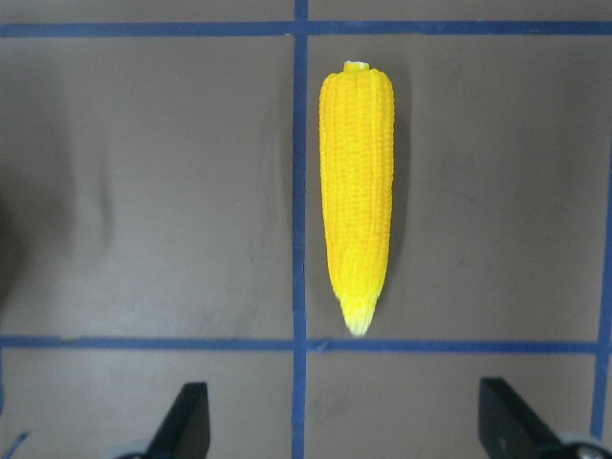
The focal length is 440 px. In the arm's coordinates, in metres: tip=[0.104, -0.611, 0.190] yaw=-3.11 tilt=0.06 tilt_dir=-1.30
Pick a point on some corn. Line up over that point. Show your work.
Corn: at (357, 192)
Going straight down, the gripper lands at: (329, 296)
Gap right in the image ≈ 0.018 m
Gap up in the image ≈ 0.076 m
Image right, in the arm's axes = (cos(yaw), sin(yaw)) = (cos(-3.11), sin(-3.11)) = (-1.000, -0.032)
Image up, in the arm's axes = (-sin(yaw), cos(yaw)) = (0.032, -1.000)
Move = gap right × image right + gap up × image up = 0.018 × (-1.000, -0.032) + 0.076 × (0.032, -1.000) = (-0.016, -0.077) m
New position = tip + move = (0.104, -0.611) + (-0.016, -0.077) = (0.088, -0.688) m
Distance to move = √((-0.016)² + (-0.077)²) = 0.079 m
Lined up before moving (within 0.02 m)? 0.079 ≥ 0.02, so no
